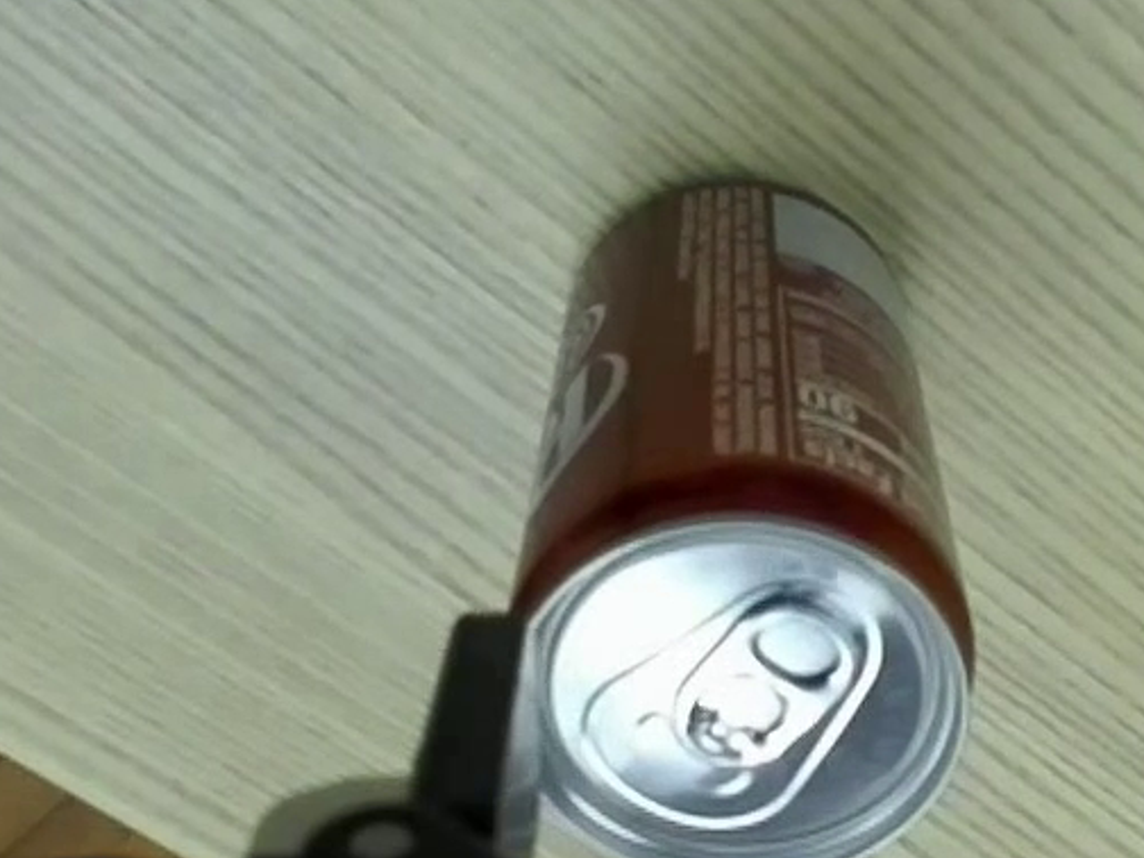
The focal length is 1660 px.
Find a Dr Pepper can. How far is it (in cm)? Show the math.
Pixel: (741, 595)
Edges: (527, 530), (947, 530)
Apparent span = 947 - 527 = 420 px
Actual span ≈ 5.0 cm
Depth = focal length × actual span / apparent span = 1660 × 5.0 / 420 = 19.8 cm
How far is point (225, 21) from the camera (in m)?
0.258
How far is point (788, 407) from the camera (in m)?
0.199
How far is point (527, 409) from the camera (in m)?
0.293
